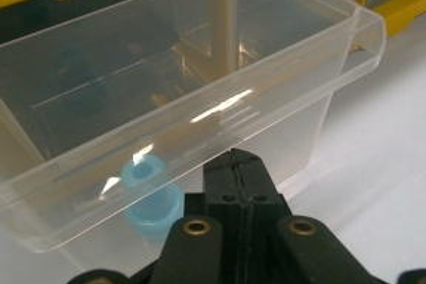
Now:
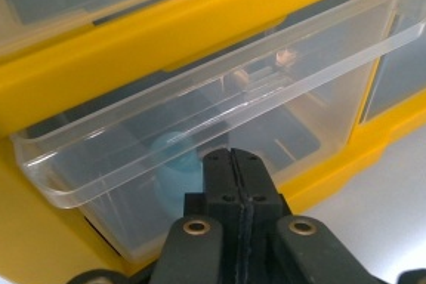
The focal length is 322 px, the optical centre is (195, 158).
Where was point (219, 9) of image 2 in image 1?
out of view
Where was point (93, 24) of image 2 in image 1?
out of view
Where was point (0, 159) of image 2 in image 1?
out of view
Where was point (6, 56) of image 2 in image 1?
out of view
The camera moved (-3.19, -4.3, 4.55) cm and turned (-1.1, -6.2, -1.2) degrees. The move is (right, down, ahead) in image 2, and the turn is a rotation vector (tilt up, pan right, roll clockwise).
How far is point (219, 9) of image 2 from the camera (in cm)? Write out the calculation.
Same point in image 1: out of view, so can't triangulate
Estimated depth ≈ 7.2 cm
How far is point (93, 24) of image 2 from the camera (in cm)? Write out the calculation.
Same point in image 1: out of view, so can't triangulate
Estimated depth ≈ 6.7 cm
